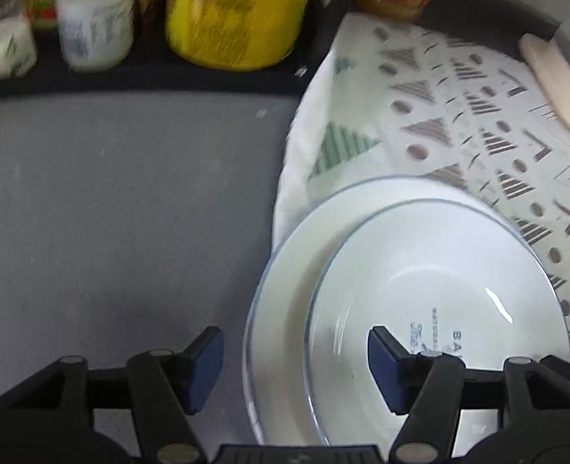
Give me the range from the camera to the surface at (x=428, y=435).
A) 0.151 meters B) 0.064 meters C) 0.099 meters
=> B
Check which of the surface at (x=121, y=311) and the surface at (x=249, y=130) is farther from the camera.
A) the surface at (x=121, y=311) B) the surface at (x=249, y=130)
=> B
Of the surface at (x=344, y=274) and the surface at (x=418, y=50), which lies nearer to the camera?
A) the surface at (x=344, y=274) B) the surface at (x=418, y=50)
=> A
How long would a straight line from the surface at (x=418, y=50) to the surface at (x=428, y=435) be?
A) 0.608 meters B) 0.379 meters
=> B
